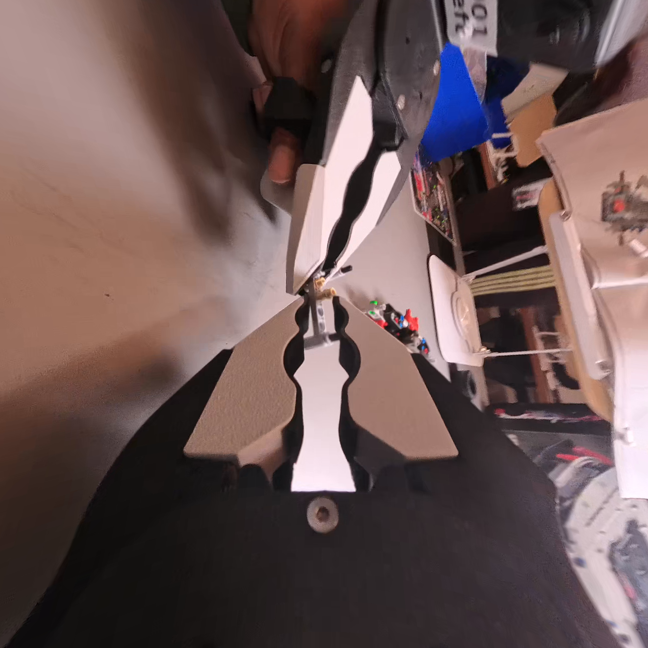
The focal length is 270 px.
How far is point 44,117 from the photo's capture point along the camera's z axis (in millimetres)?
111

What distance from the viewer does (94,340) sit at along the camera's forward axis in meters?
0.110

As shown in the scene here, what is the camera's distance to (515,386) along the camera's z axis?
1.615 meters

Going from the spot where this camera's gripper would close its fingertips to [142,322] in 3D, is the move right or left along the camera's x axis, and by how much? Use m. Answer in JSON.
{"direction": "left", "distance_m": 0.083}

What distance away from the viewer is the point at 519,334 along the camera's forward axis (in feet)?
5.412

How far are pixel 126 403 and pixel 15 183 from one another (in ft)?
0.304

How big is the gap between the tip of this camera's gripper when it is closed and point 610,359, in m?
0.369

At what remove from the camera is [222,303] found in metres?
0.155

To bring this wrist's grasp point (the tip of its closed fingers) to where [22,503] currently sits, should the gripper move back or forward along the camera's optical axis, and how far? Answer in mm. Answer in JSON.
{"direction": "back", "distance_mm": 64}

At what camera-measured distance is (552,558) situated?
0.048m

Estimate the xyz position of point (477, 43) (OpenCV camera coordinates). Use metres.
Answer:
(0.079, -0.144, 0.140)

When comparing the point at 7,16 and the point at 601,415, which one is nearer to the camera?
the point at 7,16

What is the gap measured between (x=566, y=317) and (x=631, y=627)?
36.6cm

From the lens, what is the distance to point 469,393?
0.386 meters

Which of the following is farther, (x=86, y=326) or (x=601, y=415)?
(x=601, y=415)

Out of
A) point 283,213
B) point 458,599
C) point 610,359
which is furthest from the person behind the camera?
point 610,359

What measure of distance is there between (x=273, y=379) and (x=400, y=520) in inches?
1.91

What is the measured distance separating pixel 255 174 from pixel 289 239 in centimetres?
8.4

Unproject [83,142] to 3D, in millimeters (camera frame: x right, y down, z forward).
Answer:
(-105, -80, 119)

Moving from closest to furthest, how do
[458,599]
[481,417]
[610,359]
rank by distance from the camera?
[458,599]
[481,417]
[610,359]

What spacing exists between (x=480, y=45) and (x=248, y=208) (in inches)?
5.97

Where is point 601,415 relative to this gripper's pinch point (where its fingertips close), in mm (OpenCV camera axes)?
(334, 124, 174)

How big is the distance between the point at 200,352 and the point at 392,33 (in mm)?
171

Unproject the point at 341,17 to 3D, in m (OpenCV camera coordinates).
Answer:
(0.007, -0.125, 0.110)

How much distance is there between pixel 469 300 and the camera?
544mm

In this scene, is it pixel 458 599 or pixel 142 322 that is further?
pixel 142 322

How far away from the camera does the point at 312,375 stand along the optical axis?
7.69 inches
